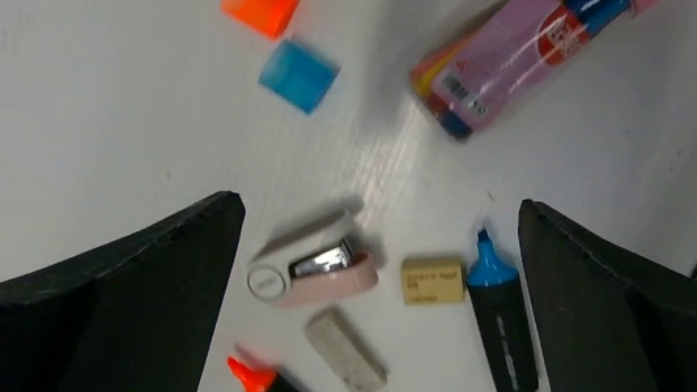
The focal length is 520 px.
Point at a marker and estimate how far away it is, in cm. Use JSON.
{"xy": [494, 288], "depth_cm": 26.2}
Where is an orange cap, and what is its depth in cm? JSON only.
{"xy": [259, 0], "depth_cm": 24.8}
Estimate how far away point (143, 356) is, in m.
0.096
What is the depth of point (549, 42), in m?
0.204
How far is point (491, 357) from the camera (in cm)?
27.7
